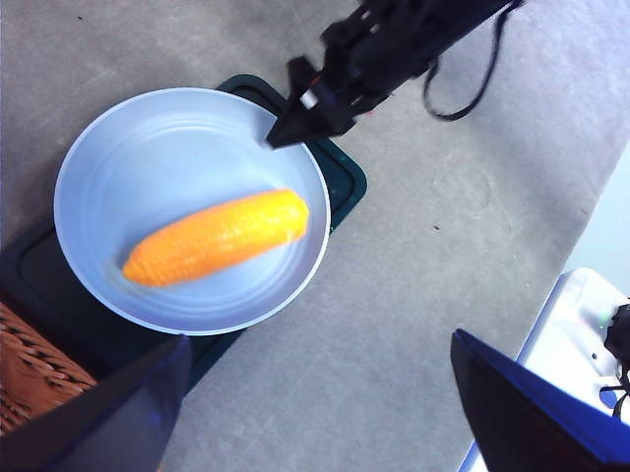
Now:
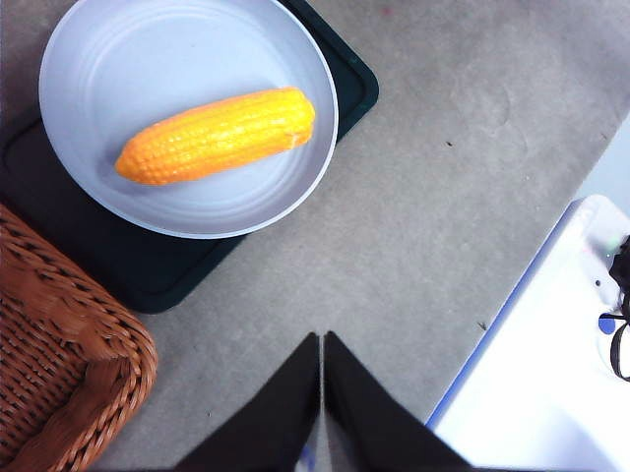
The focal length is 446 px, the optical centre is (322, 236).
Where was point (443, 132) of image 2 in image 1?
[430, 217]
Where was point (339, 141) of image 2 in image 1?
[332, 231]
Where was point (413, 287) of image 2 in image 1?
[412, 370]
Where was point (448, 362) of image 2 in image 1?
[453, 447]
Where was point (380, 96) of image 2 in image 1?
[368, 188]
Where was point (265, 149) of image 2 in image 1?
[262, 246]
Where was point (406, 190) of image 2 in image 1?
[398, 274]
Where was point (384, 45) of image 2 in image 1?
[369, 142]
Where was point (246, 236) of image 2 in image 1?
[246, 329]
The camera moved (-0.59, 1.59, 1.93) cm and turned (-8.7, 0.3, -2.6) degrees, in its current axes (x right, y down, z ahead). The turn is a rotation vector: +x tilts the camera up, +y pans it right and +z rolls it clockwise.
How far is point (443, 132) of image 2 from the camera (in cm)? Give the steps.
Match in image 1: (430, 217)
Lens distortion: small
Without the rotation = (430, 217) rotated by (8.7, -0.3, 2.6) degrees = (432, 153)
Disparity in y = 153 − 132 = 21 px
Pixels from centre = 153 − 236 = -83 px
Depth = (focal length × move down − pixels from centre × move ahead) / disparity = (446 × 1.59 − (-83) × 1.93) / 21 = (709.14 − (-160.19)) / 21 = 869.33 / 21 = 41.4 cm
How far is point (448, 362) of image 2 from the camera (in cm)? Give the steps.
Match in image 1: (453, 447)
Lens distortion: small
Without the rotation = (453, 447) rotated by (8.7, -0.3, 2.6) degrees = (435, 374)
Disparity in x = 435 − 448 = -13 px
Pixels from centre = 435 − 322 = 113 px
Depth = (focal length × move right − pixels from centre × move ahead) / disparity = (446 × (-0.59) − 113 × 1.93) / (-13) = (-263.14 − 218.09) / (-13) = -481.23 / (-13) = 37.0 cm
